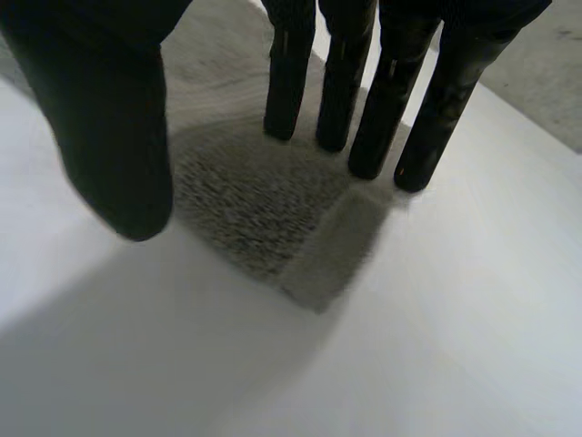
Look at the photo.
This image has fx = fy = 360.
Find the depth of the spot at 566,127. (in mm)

Approximately 534 millimeters

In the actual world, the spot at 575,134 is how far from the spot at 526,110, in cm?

Approximately 7.6 centimeters

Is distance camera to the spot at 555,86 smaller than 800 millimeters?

Yes

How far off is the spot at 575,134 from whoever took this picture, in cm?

Approximately 53.3 centimeters

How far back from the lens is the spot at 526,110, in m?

Approximately 0.551 meters

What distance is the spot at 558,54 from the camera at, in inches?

Approximately 19.8 inches

